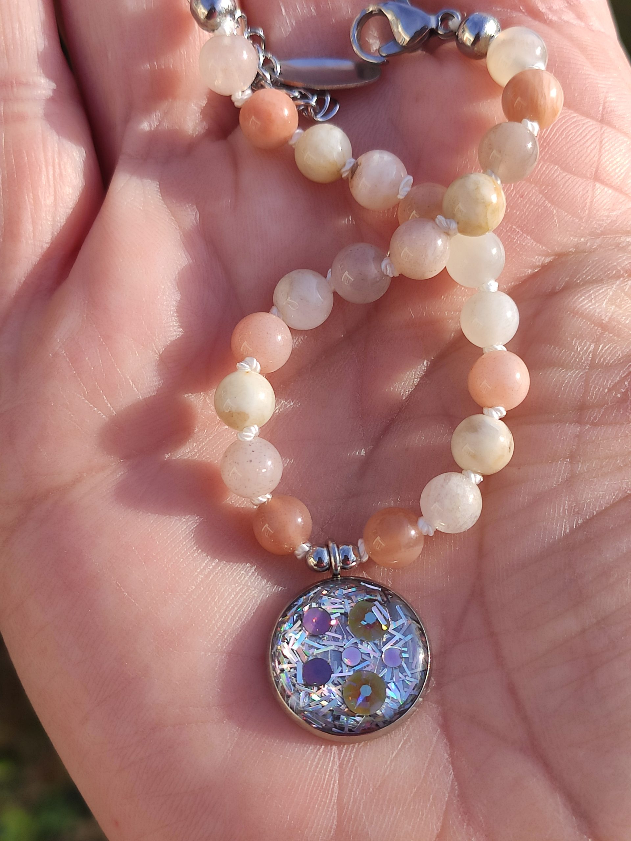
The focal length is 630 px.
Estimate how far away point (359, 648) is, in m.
0.082
